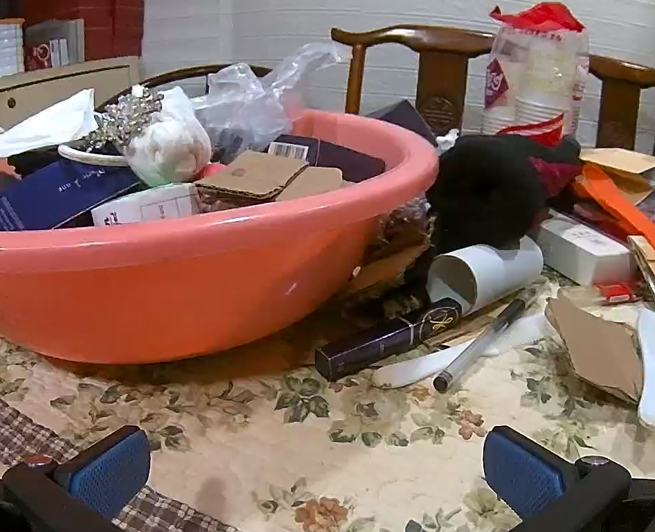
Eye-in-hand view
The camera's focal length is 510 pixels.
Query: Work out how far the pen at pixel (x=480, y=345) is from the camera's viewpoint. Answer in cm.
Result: The pen at pixel (x=480, y=345) sits about 28.8 cm away.
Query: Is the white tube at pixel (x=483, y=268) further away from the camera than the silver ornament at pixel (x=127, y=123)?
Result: yes
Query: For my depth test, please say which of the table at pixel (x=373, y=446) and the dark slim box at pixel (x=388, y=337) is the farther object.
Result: The dark slim box, it's more distant.
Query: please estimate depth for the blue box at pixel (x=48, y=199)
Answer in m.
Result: Around 0.236 m.
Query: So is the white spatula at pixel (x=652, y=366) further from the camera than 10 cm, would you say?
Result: yes
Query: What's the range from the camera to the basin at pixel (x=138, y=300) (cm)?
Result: 20.3 cm, roughly.
